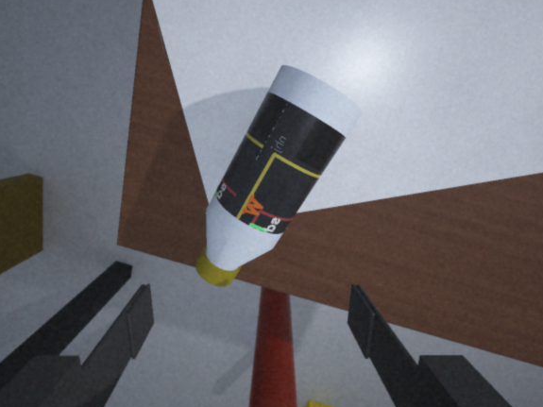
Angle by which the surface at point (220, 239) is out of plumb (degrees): 58°
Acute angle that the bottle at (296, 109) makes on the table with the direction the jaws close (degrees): 62°
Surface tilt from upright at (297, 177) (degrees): 65°
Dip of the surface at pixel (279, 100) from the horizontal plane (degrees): 41°
